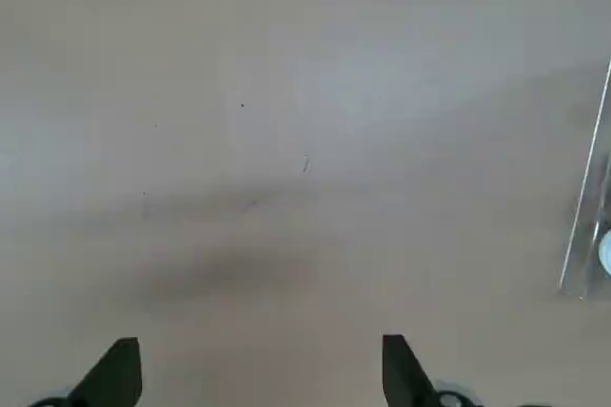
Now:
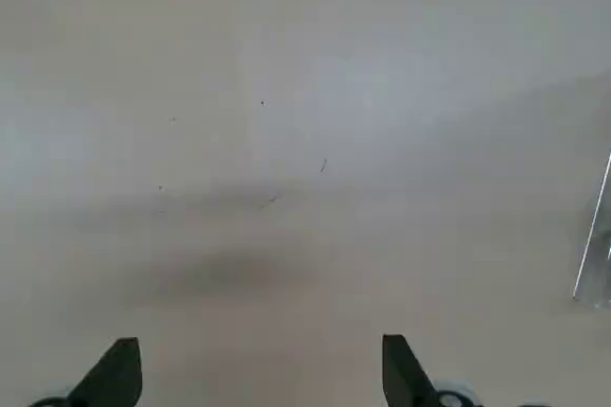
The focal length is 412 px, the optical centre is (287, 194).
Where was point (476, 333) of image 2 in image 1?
[464, 328]
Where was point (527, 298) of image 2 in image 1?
[514, 292]
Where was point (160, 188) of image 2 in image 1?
[145, 193]
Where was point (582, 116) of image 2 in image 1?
[562, 109]
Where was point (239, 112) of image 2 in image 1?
[220, 116]
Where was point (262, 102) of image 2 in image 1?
[243, 104]
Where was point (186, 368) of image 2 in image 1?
[177, 371]
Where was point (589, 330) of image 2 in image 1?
[575, 321]
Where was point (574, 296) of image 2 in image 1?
[560, 288]
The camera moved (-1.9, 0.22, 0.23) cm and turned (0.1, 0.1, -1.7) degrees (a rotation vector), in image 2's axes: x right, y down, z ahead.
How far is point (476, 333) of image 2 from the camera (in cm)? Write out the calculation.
Same point in image 1: (464, 328)
Lens distortion: small
Corrected for the turn = (464, 328) rotated by (-0.1, -0.1, 1.7) degrees = (459, 334)
Shift in x = 459 - 476 = -17 px
Pixels from centre = 459 - 287 = 172 px
Depth = (focal length * move right - pixels from centre * move ahead) / shift = (412 * (-1.9) - 172 * 0.23) / (-17) = (-782.8 - 39.56) / (-17) = -822.36 / (-17) = 48.4 cm
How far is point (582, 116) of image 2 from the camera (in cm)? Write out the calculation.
Same point in image 1: (562, 109)
Lens distortion: small
Corrected for the turn = (562, 109) rotated by (-0.1, -0.1, 1.7) degrees = (563, 118)
Shift in x = 563 - 582 = -19 px
Pixels from centre = 563 - 287 = 276 px
Depth = (focal length * move right - pixels from centre * move ahead) / shift = (412 * (-1.9) - 276 * 0.23) / (-19) = (-782.8 - 63.48) / (-19) = -846.28 / (-19) = 44.5 cm
